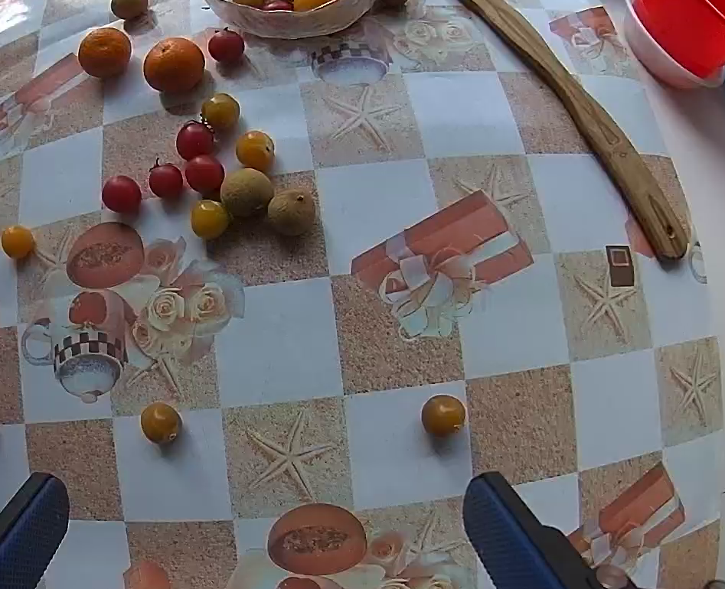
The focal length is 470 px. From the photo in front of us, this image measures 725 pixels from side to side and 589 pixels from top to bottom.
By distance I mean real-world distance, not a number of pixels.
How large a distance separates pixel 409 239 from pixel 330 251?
0.044 metres

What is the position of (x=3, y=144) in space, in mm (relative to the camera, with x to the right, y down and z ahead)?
(-254, -121, 259)

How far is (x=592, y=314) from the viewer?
259 millimetres

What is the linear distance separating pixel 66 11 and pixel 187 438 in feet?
1.163

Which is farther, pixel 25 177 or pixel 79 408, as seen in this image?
pixel 25 177

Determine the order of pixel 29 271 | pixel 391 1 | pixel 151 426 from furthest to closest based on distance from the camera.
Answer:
pixel 391 1 > pixel 29 271 > pixel 151 426

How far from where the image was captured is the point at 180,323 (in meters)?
0.244

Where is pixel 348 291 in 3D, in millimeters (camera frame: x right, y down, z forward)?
(-7, -1, 252)

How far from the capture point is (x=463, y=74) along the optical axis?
0.283 meters

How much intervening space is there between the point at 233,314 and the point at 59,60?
251mm

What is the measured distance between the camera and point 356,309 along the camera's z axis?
25.1 centimetres

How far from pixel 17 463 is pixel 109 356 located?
10.0cm

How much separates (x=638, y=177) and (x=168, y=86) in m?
0.304

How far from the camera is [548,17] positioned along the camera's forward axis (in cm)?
29.8

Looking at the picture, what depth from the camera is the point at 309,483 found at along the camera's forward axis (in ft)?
0.763

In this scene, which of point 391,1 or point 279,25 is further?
point 391,1

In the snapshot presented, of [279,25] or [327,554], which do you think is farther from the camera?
[279,25]

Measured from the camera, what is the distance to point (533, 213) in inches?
10.55

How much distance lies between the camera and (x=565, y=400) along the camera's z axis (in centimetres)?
24.9

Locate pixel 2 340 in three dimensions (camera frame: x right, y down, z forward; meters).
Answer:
(-0.226, 0.025, 0.234)

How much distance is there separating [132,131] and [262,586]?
0.943ft

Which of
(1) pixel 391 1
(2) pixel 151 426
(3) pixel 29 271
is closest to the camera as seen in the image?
(2) pixel 151 426

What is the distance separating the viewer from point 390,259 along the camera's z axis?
0.842 ft
